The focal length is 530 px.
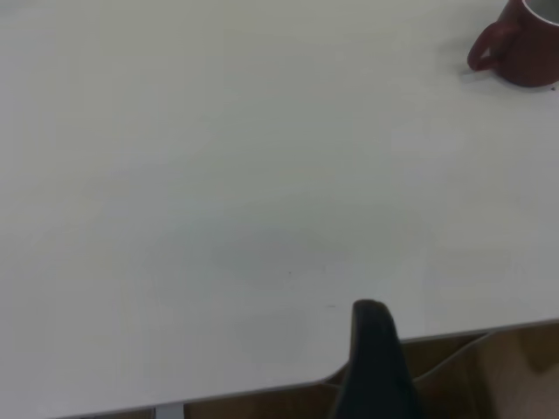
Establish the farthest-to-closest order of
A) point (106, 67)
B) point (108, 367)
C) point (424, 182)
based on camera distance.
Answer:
1. point (106, 67)
2. point (424, 182)
3. point (108, 367)

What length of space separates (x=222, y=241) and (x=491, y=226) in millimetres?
255

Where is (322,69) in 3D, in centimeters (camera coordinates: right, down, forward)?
(4.1, -16.2, 59.2)

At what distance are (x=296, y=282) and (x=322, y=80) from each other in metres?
0.23

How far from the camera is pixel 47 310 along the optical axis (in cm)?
47.8

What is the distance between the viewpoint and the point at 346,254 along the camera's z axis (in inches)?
19.63

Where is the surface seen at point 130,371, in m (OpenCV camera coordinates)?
(-0.131, 0.132, 0.455)

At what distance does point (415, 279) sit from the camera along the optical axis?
0.49 meters

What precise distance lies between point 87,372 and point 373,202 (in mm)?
299

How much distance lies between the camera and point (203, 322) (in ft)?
1.55

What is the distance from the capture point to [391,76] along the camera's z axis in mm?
588

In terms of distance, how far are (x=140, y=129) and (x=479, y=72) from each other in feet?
1.22

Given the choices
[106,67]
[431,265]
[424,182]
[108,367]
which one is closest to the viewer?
[108,367]

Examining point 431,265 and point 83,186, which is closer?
point 431,265

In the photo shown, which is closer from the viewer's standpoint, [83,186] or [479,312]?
[479,312]

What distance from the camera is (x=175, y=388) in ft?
1.47

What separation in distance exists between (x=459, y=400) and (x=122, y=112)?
3.266ft

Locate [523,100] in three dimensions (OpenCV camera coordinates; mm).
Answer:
(252, -122, 573)

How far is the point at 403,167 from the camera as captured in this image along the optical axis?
53.9 centimetres

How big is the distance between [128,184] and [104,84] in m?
0.13

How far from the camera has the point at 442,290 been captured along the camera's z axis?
48.3 cm

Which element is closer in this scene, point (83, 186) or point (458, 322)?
point (458, 322)

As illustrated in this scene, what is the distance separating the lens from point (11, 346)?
46.4 cm
